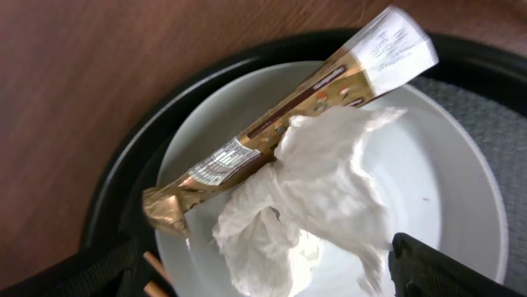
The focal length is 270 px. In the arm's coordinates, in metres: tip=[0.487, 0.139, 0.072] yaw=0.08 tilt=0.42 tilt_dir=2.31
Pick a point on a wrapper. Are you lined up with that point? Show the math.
Wrapper: pixel (389, 53)
Where the gripper would land: (276, 220)
Error right in the picture: about 0.042 m
Error up in the picture: about 0.070 m
Picture right, in the arm's axes = (cos(yaw), sin(yaw)) = (cos(0.08), sin(0.08)) = (0.997, 0.080)
Picture up, in the arm's axes = (-sin(yaw), cos(yaw)) = (-0.080, 0.997)
Move = error right * picture right + error up * picture up = 0.042 * (0.997, 0.080) + 0.070 * (-0.080, 0.997) = (0.036, 0.073) m
Goal = tip + move = (0.487, 0.139) + (0.036, 0.073) = (0.523, 0.212) m
Distance to move = sqrt(0.036^2 + 0.073^2) = 0.081 m
Lined up (within 0.02 m)? 0.081 >= 0.02, so no
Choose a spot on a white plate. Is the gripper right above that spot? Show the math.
White plate: pixel (425, 162)
Where the gripper would land: (276, 220)
Error right in the picture: about 0.071 m
Error up in the picture: about 0.023 m
Picture right, in the arm's axes = (cos(yaw), sin(yaw)) = (cos(0.08), sin(0.08)) = (0.997, 0.080)
Picture up, in the arm's axes = (-sin(yaw), cos(yaw)) = (-0.080, 0.997)
Move = error right * picture right + error up * picture up = 0.071 * (0.997, 0.080) + 0.023 * (-0.080, 0.997) = (0.069, 0.029) m
Goal = tip + move = (0.487, 0.139) + (0.069, 0.029) = (0.556, 0.168) m
Distance to move = sqrt(0.069^2 + 0.029^2) = 0.075 m
Lined up (within 0.02 m)? 0.075 >= 0.02, so no
